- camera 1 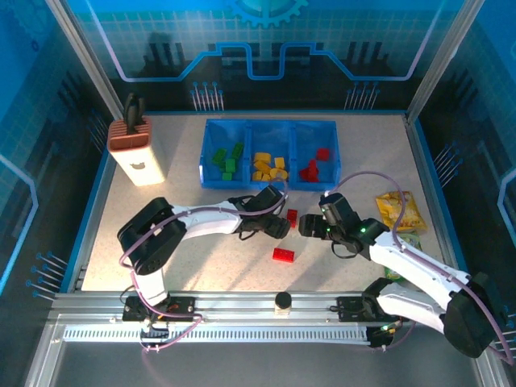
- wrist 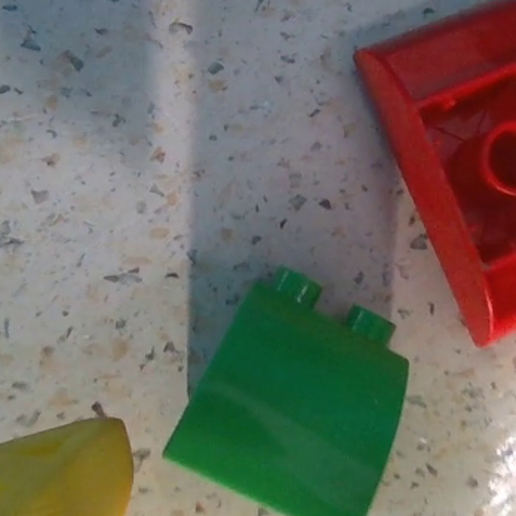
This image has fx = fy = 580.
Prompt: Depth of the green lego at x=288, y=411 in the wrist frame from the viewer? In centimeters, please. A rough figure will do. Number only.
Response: 9

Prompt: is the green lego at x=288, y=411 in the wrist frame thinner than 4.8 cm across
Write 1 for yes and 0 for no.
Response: 1

